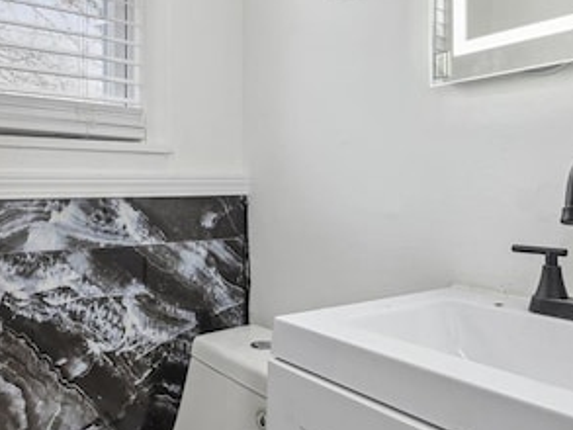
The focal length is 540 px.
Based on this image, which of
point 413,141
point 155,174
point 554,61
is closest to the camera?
point 554,61

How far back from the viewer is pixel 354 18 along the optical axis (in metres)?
1.23

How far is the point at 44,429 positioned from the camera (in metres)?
1.17

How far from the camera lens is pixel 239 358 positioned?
119 cm

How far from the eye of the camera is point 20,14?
45.6 inches

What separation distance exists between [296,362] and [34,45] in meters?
0.95

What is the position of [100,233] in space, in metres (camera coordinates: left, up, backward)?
(0.45, -0.04, -1.25)

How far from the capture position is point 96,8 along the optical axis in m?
1.29

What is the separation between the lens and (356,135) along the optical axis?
1236 millimetres

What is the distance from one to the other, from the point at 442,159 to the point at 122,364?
0.87 m

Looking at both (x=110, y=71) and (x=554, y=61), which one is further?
(x=110, y=71)

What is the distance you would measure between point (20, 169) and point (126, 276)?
0.36 metres

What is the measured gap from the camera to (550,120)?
37.1 inches

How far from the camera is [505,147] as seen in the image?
997 mm

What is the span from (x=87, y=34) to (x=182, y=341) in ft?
2.67

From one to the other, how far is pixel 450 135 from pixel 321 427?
619mm

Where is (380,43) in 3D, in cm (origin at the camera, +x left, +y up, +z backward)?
(-19, 37, -118)

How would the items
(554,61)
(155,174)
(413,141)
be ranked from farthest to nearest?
(155,174)
(413,141)
(554,61)

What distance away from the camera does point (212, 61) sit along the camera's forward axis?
148 centimetres

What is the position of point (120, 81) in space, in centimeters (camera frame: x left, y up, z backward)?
(42, 34, -129)

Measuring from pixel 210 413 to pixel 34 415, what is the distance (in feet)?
1.28

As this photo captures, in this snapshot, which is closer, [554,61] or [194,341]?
[554,61]

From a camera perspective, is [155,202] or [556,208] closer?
[556,208]
